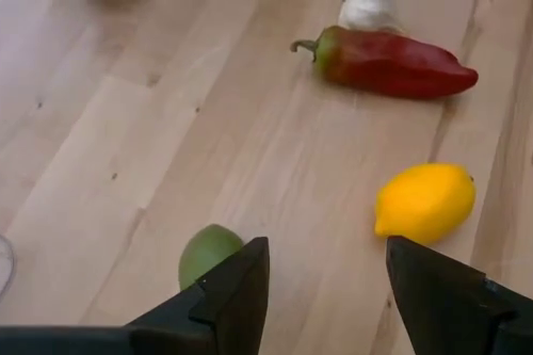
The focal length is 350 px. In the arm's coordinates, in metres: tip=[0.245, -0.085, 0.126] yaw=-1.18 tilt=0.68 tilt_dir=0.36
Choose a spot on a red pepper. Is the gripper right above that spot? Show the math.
Red pepper: pixel (382, 63)
Where the gripper would land: (303, 287)
Error right in the image ≈ 0.059 m
Error up in the image ≈ 0.163 m
Image right, in the arm's axes = (cos(yaw), sin(yaw)) = (cos(-1.18), sin(-1.18)) = (0.381, -0.925)
Image up, in the arm's axes = (-sin(yaw), cos(yaw)) = (0.925, 0.381)
Move = error right × image right + error up × image up = 0.059 × (0.381, -0.925) + 0.163 × (0.925, 0.381) = (0.173, 0.008) m
Goal = tip + move = (0.245, -0.085) + (0.173, 0.008) = (0.418, -0.077) m
Length of the move = √(0.173² + 0.008²) = 0.173 m
Lined up (within 0.02 m)? 0.173 ≥ 0.02, so no
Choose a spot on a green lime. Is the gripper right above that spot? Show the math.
Green lime: pixel (216, 243)
Where the gripper would land: (303, 287)
Error right in the image ≈ -0.055 m
Error up in the image ≈ 0.024 m
Image right, in the arm's axes = (cos(yaw), sin(yaw)) = (cos(-1.18), sin(-1.18)) = (0.381, -0.925)
Image up, in the arm's axes = (-sin(yaw), cos(yaw)) = (0.925, 0.381)
Move = error right × image right + error up × image up = -0.055 × (0.381, -0.925) + 0.024 × (0.925, 0.381) = (0.001, 0.060) m
Goal = tip + move = (0.245, -0.085) + (0.001, 0.060) = (0.246, -0.025) m
Length of the move = √(0.001² + 0.060²) = 0.060 m
Lined up (within 0.02 m)? 0.060 ≥ 0.02, so no
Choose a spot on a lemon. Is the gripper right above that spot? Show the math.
Lemon: pixel (424, 202)
Where the gripper would land: (303, 287)
Error right in the image ≈ 0.071 m
Error up in the image ≈ 0.047 m
Image right, in the arm's axes = (cos(yaw), sin(yaw)) = (cos(-1.18), sin(-1.18)) = (0.381, -0.925)
Image up, in the arm's axes = (-sin(yaw), cos(yaw)) = (0.925, 0.381)
Move = error right × image right + error up × image up = 0.071 × (0.381, -0.925) + 0.047 × (0.925, 0.381) = (0.071, -0.048) m
Goal = tip + move = (0.245, -0.085) + (0.071, -0.048) = (0.316, -0.133) m
Length of the move = √(0.071² + (-0.048)²) = 0.086 m
Lined up (within 0.02 m)? 0.086 ≥ 0.02, so no
